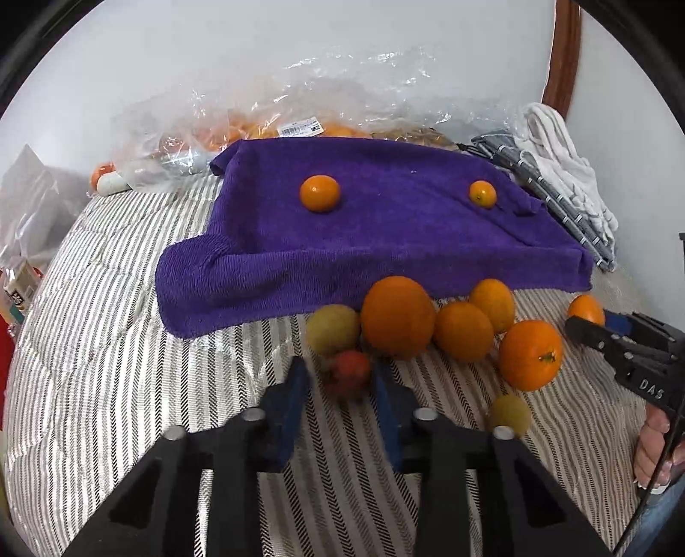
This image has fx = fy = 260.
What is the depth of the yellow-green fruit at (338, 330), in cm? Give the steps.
Actual size ~ 2.5 cm
Opposite edges: (306, 330), (360, 330)
Size in the image = 360 - 306 = 54 px
Depth = focal length * actual size / size in the image = 260 * 2.5 / 54 = 12.0 cm
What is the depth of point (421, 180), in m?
0.274
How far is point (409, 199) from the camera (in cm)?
23.9
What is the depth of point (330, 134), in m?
0.295
